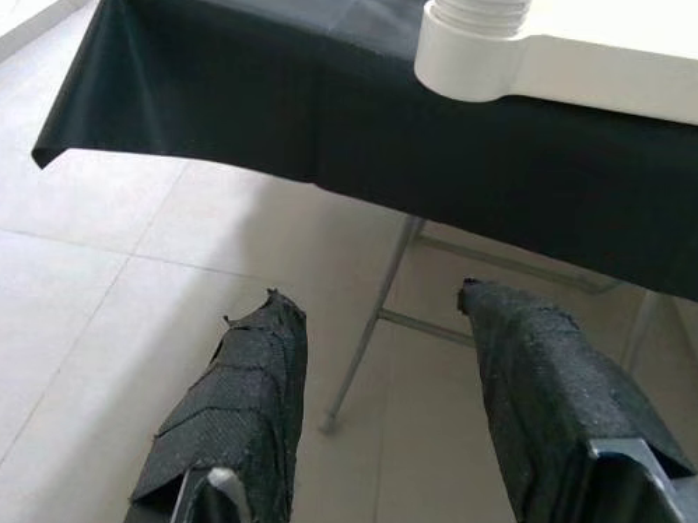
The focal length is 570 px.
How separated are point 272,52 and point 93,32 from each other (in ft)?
0.400

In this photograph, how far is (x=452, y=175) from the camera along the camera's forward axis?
36.7cm

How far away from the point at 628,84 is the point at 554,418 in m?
0.295

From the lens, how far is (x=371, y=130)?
0.371 meters

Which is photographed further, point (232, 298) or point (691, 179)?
point (232, 298)

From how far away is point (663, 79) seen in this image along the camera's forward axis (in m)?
0.299

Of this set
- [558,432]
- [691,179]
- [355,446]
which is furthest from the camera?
[355,446]

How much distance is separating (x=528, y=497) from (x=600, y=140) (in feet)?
0.981

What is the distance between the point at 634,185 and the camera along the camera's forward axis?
33.4 centimetres

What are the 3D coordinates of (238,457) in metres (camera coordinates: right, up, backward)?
(-0.012, -0.021, -0.062)

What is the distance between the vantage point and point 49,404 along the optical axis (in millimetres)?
833

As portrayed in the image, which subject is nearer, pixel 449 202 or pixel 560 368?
pixel 560 368

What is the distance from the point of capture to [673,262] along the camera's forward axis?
1.165 ft

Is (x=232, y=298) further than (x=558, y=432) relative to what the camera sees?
Yes

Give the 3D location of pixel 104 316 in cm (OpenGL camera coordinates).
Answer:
(-40.8, -9.2, -94.9)

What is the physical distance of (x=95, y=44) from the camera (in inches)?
14.83

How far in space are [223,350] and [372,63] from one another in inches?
12.03

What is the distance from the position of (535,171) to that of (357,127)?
0.117m

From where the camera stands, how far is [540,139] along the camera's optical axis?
0.334 m

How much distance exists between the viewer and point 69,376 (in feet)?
2.843

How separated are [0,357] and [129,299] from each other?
20.6 centimetres

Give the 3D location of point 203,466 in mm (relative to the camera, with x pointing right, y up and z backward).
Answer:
(-16, -22, -61)

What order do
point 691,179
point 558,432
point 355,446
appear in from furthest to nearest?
point 355,446 > point 691,179 > point 558,432
